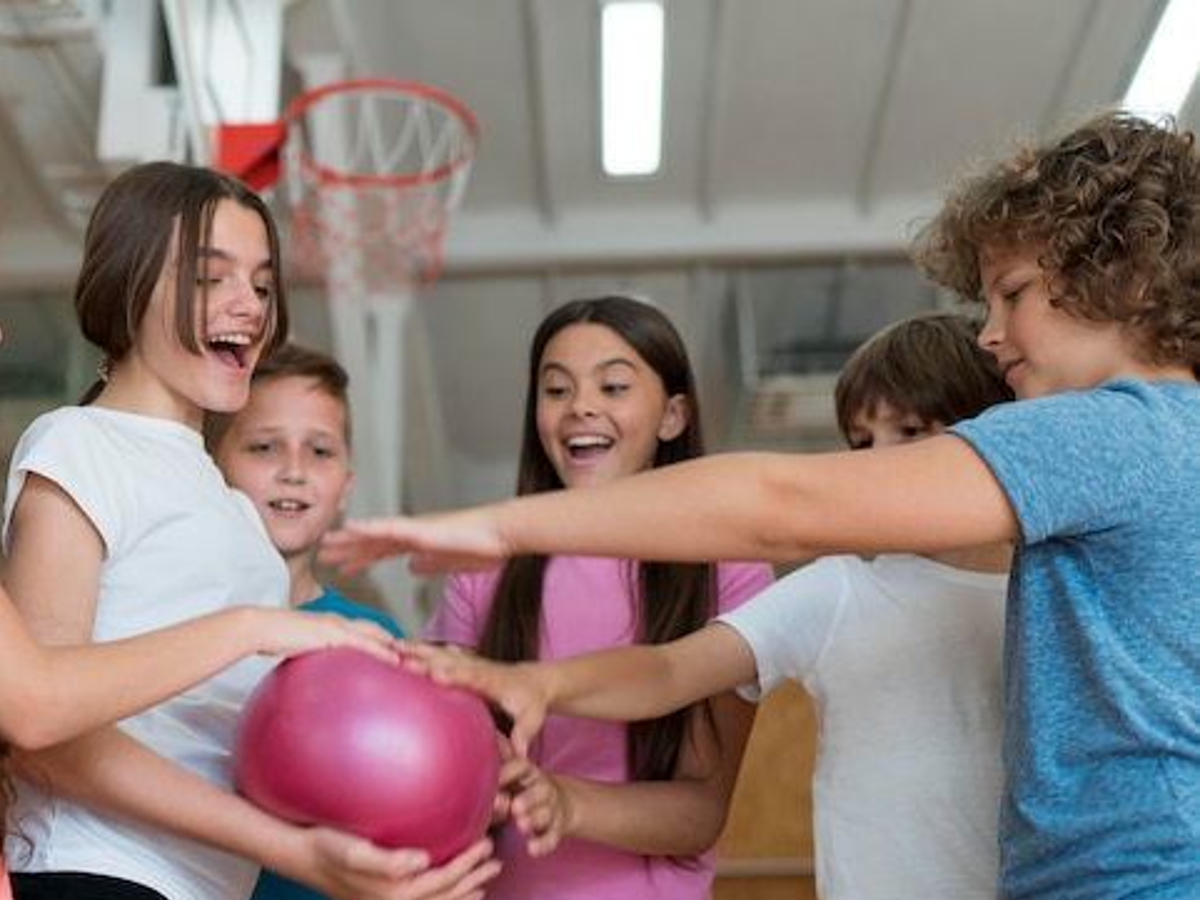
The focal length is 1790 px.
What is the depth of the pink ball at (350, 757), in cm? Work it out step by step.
Opposite edges: (240, 716), (496, 794)
True span: about 25.0 cm
Span in pixels = sqrt((496 - 240)^2 + (794 - 716)^2) = 268 px
Depth = focal length * true span / span in pixels = 1790 * 25.0 / 268 = 167.0 cm
